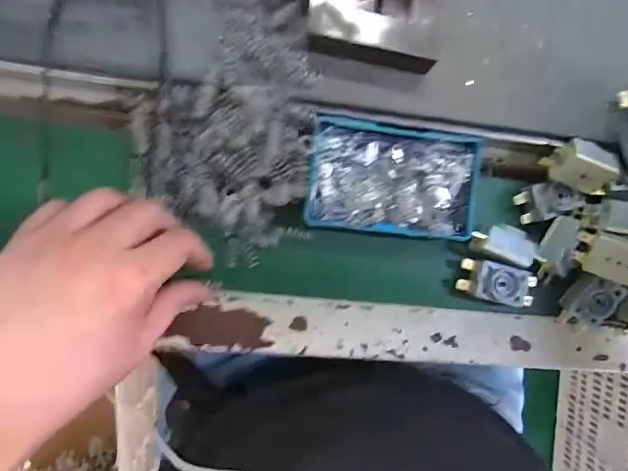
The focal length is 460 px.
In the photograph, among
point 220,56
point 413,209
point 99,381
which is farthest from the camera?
point 413,209

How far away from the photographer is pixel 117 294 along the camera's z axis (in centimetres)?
22.7

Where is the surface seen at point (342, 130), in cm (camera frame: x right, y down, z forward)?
(1.9, -7.0, 30.5)

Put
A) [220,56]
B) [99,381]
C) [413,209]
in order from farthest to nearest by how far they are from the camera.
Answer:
[413,209], [220,56], [99,381]

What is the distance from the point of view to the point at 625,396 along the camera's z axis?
86.3 cm

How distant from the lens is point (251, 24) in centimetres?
27.8

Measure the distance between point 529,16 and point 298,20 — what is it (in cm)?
16.1

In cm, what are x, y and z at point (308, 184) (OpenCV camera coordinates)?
(-0.3, -3.3, 29.9)

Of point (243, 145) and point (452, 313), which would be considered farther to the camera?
point (452, 313)

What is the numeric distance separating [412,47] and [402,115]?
45 mm

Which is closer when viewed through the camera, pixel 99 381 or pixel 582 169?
pixel 99 381

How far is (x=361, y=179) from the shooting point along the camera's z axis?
313mm

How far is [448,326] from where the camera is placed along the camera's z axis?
0.328m

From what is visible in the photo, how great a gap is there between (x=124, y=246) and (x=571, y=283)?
0.298 m

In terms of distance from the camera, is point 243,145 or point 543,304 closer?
point 243,145

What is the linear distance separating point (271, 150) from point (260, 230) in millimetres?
55

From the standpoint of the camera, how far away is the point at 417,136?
306 mm

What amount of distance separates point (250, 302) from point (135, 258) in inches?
4.00

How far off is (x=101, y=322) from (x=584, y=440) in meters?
1.106

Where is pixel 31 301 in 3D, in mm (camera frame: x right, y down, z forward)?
(-125, 29, 215)

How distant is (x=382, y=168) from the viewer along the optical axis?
1.026 ft

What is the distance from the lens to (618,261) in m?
0.291

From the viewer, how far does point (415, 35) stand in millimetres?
271
